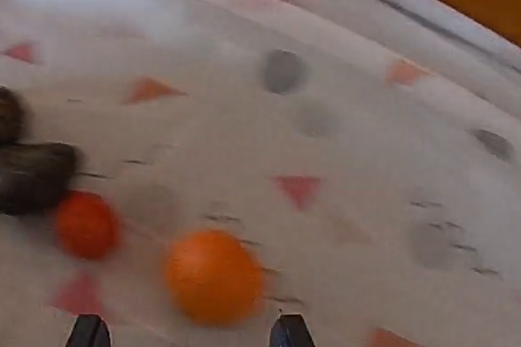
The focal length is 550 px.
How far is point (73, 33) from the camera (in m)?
0.34
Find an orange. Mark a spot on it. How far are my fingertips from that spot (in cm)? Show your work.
Where the fingertips would meet: at (192, 334), depth ≈ 12.9 cm
Orange: at (212, 275), depth ≈ 21.2 cm
Ahead = object depth − fingertip depth = 21.2 − 12.9 = 8.3 cm
Right of the fingertips ≈ 0.8 cm
Down from the fingertips ≈ -0.1 cm
Total distance = √(ahead² + right² + down²) = √(8.3² + 0.8² + (-0.1)²) = 8.3 cm
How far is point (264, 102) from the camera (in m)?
0.32
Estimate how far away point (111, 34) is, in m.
0.34
